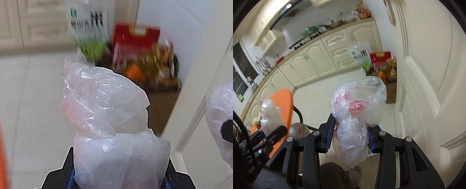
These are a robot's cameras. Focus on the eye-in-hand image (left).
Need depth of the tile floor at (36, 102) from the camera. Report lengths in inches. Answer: About 48.2 in from the camera.
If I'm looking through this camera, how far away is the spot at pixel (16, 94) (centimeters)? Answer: 125.2 cm or so.
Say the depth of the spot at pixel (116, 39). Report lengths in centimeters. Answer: Somewhere near 126.0 cm.
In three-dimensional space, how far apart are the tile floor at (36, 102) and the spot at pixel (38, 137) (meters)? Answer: Looks like 0.257 m.
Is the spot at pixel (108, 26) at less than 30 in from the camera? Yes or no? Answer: no
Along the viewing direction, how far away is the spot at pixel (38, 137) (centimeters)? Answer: Depth: 105.1 cm.
